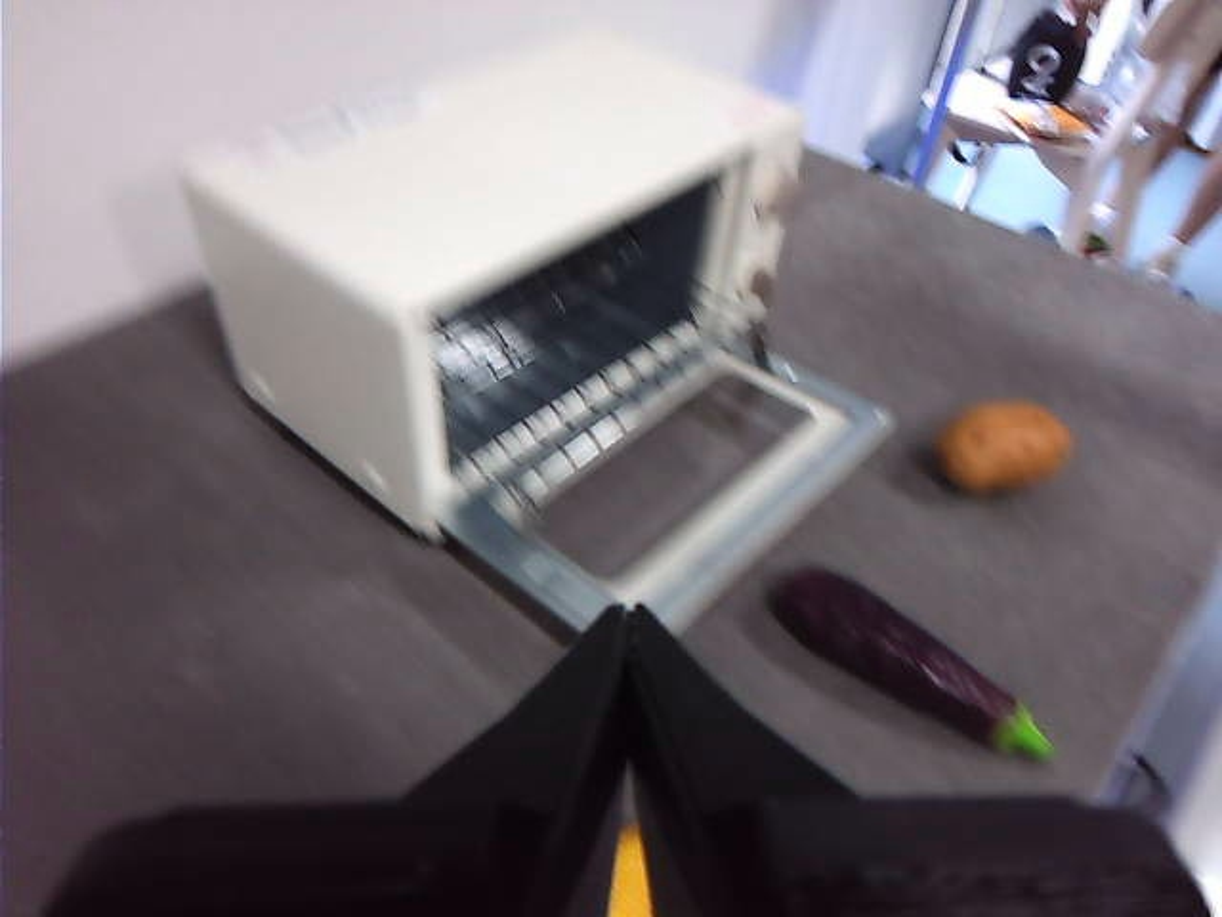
**Question:** If the camera pans right, does the eggplant leave the frame later or earlier than whatever is at the centre right now? Answer in JSON.
**Answer:** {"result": "later"}

**Question:** The eggplant gets reached by a sideways scan starting at the image centre if the scan goes which way, left or right? Answer in JSON.
**Answer:** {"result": "right"}

